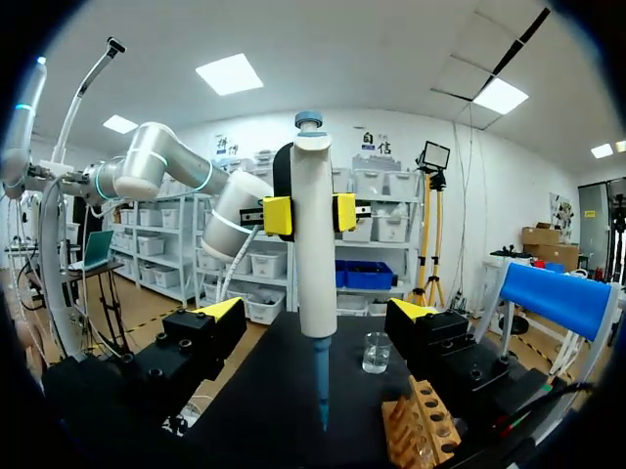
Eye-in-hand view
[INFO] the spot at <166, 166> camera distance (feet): 1.3
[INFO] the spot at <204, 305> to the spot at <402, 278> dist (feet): 7.5
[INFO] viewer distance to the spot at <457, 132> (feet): 7.1
